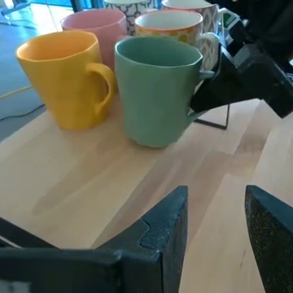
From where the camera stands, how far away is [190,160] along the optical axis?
0.497m

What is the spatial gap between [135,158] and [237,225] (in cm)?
19.7

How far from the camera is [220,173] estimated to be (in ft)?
1.512

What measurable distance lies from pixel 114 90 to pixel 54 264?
302 mm

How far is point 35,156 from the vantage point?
33.3 cm

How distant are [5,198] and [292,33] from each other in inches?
12.37

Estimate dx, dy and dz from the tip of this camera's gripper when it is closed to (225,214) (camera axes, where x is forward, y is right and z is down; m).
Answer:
(0.292, 0.096, 0.087)

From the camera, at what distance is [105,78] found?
312 mm

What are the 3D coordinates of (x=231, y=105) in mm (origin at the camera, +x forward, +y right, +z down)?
(611, 205, -99)

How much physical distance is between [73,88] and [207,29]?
21.1 cm

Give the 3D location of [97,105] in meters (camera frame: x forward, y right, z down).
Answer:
(0.345, -0.059, -0.051)

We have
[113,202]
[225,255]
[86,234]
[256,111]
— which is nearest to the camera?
[86,234]

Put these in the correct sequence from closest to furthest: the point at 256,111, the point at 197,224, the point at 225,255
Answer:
the point at 225,255
the point at 197,224
the point at 256,111

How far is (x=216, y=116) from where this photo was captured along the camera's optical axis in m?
0.588

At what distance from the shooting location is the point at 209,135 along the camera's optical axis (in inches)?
21.32

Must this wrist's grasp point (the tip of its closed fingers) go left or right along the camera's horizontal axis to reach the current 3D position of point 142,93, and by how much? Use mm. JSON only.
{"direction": "left", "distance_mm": 31}

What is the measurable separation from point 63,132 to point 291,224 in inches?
13.00

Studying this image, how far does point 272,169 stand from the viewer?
1.469 feet

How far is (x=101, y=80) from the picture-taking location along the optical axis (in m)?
0.331

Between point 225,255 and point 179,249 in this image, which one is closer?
point 179,249

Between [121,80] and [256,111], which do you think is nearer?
[121,80]

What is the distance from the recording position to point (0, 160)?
336mm

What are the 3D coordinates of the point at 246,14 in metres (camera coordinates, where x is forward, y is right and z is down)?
(0.221, 0.087, -0.117)

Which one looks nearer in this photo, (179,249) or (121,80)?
(179,249)

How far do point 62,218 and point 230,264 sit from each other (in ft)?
0.741

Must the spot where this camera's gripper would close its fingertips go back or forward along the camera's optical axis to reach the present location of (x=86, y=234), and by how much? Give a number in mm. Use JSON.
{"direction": "forward", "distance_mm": 136}

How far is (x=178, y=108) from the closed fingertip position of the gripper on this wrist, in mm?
180
